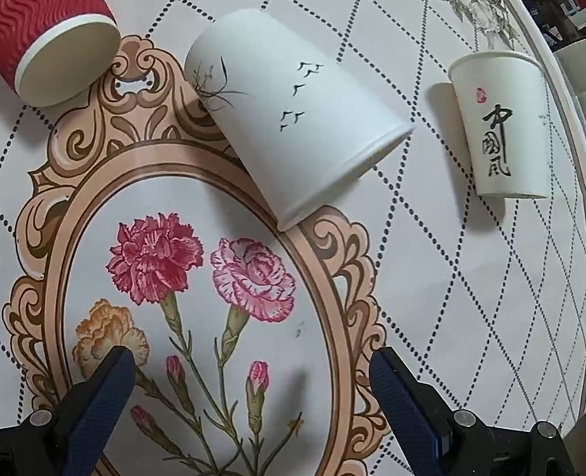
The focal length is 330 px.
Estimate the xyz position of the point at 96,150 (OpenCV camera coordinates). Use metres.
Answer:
(-0.101, -0.048, 0.144)

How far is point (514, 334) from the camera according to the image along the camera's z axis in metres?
0.207

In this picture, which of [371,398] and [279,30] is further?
[371,398]

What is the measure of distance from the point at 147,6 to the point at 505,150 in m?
0.236

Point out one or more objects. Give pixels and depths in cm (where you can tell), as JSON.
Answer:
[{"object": "tablecloth", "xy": [438, 298], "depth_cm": 18.8}, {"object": "red ribbed cup", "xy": [35, 9]}]

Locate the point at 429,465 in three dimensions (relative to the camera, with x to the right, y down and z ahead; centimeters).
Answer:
(3.7, 5.6, 6.3)

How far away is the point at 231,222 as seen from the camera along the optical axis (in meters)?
0.159

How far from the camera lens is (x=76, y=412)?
61mm

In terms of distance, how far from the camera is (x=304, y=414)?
163 mm

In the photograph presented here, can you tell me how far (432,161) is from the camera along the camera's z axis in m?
0.193

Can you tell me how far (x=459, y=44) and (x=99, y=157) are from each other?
28.3 cm

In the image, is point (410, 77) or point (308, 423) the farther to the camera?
point (410, 77)

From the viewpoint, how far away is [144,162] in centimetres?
15.1

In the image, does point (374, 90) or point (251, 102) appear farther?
point (374, 90)

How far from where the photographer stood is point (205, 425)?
0.149 m

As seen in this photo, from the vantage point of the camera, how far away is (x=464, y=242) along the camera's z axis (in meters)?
0.196

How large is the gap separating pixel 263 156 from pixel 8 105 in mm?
170

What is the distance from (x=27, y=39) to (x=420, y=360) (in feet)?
0.890
